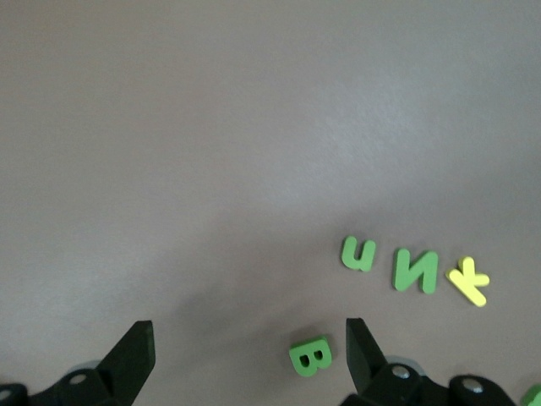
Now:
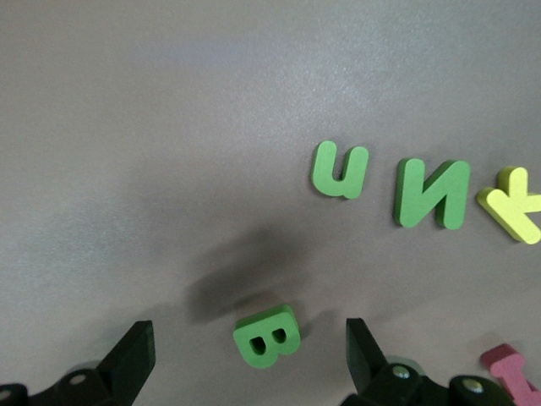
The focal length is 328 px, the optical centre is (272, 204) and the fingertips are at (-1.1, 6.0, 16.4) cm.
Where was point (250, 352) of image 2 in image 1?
[299, 365]
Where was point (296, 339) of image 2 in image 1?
[329, 358]
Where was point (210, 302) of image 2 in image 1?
[272, 330]
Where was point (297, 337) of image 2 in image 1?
[329, 356]
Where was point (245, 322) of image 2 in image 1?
[296, 345]
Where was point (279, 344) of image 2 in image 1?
[318, 361]
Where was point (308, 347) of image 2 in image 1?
[338, 365]
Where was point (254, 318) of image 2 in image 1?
[302, 342]
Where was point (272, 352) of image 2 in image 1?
[313, 365]
